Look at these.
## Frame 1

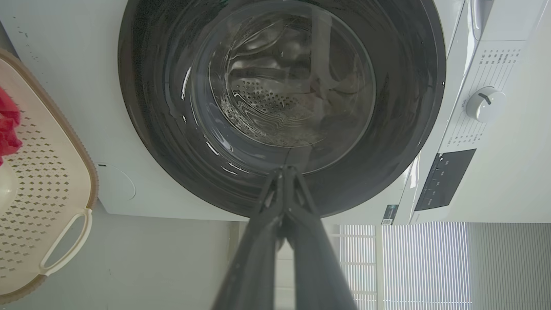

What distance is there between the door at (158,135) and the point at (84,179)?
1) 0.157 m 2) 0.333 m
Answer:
1
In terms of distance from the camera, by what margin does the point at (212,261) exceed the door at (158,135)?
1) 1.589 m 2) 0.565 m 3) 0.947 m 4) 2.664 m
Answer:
3
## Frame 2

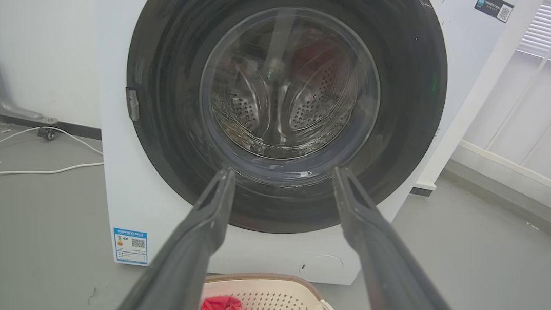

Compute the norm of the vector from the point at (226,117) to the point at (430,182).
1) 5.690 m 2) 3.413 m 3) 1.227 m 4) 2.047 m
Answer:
3
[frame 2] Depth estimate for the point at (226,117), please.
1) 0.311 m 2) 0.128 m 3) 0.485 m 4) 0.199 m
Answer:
3
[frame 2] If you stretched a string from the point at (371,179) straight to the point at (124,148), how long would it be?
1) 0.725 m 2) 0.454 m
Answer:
2
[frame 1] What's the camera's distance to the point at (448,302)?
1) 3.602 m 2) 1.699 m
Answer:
2
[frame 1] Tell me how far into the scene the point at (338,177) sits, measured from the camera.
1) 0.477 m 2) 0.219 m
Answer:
1
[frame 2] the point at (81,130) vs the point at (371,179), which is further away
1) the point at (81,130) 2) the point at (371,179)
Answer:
1
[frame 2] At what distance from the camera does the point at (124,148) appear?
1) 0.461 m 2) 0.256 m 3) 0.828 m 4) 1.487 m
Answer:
1
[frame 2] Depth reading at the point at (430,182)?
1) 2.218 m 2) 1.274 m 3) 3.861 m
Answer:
2
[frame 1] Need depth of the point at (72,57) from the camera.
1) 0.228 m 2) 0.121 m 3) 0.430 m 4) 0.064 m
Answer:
3
